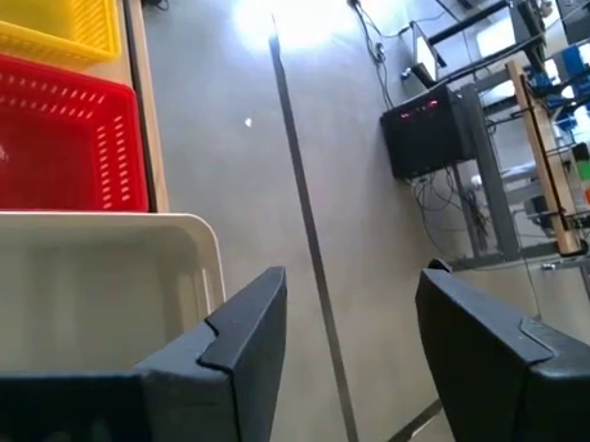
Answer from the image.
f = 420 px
so is the red basket at x=19, y=141 within 0.7 m of the fingertips in a straight line or what? -> Yes.
For moving the white basket at x=38, y=291 to the yellow basket at x=38, y=18, state the direction in the image: up or down. -> Up.
So in this frame, is the white basket at x=38, y=291 off to the right or the left of the gripper? -> Left.
Is a 0.081 m forward movement of the gripper going to overshoot the white basket at x=38, y=291 with the fingertips? -> No.
